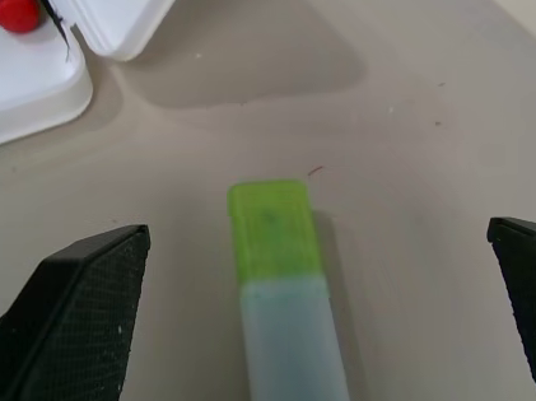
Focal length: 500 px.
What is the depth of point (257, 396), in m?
0.121
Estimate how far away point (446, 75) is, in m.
0.204
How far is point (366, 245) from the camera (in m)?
0.153
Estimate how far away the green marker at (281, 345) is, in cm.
12.6
